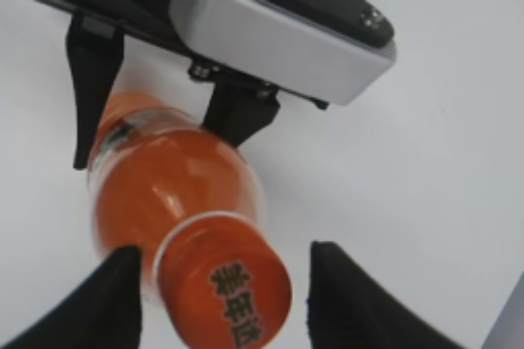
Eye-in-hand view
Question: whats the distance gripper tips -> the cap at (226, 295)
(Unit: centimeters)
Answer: Approx. 1.0 cm

